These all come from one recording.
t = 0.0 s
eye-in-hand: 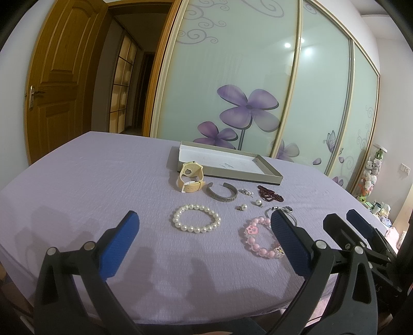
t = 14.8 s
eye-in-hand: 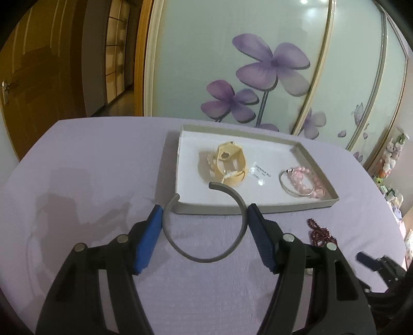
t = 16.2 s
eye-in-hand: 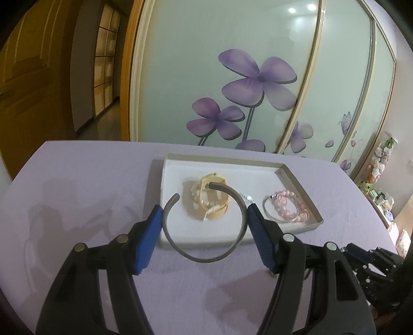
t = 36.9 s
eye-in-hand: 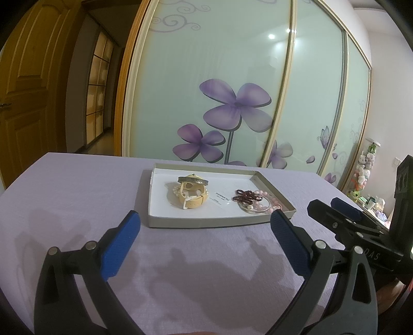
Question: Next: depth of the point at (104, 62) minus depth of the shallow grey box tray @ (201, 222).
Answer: 2.002 metres

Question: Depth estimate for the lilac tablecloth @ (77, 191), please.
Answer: 0.257 metres

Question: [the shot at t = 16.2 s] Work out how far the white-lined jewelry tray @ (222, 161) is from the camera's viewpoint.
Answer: 0.352 metres

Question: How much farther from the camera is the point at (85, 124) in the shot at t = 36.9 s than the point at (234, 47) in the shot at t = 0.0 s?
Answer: 1.359 metres

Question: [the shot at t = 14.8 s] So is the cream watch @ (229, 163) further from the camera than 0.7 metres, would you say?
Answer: no

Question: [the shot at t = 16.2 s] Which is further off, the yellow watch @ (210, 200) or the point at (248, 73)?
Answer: the point at (248, 73)

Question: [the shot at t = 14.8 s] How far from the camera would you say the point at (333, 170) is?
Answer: 0.352 metres

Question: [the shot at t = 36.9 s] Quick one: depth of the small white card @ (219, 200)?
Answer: 0.339 metres

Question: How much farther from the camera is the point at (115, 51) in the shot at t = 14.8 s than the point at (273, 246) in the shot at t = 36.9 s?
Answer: 1.739 metres

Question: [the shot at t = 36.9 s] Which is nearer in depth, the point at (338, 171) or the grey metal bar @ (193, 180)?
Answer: the grey metal bar @ (193, 180)

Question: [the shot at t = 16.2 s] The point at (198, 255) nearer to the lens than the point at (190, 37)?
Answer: yes

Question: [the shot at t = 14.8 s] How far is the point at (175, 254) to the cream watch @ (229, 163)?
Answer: 0.182 metres

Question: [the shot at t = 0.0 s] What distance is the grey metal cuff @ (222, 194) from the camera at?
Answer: 0.331 metres

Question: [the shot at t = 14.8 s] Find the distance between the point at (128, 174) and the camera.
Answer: 0.234 metres

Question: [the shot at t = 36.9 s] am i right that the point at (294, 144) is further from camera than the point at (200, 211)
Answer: yes

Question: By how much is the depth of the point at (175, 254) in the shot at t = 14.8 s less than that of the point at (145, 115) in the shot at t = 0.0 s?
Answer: 0.703 metres

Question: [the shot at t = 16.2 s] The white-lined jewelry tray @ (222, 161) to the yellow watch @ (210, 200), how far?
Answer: 0.108 metres

